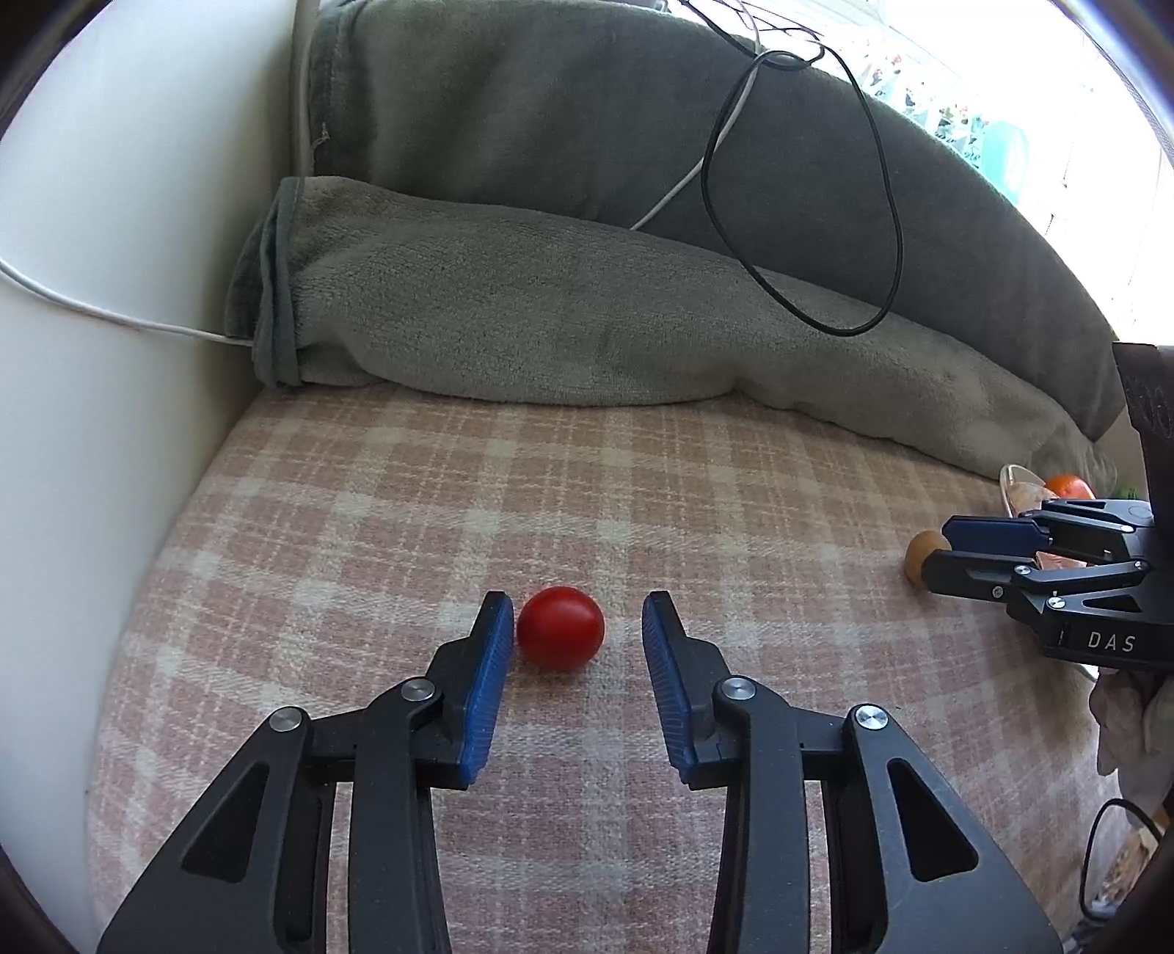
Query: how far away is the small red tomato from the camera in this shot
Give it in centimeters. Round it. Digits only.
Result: 12
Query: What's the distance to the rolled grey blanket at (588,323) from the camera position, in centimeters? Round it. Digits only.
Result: 19
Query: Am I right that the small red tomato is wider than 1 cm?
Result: Yes.
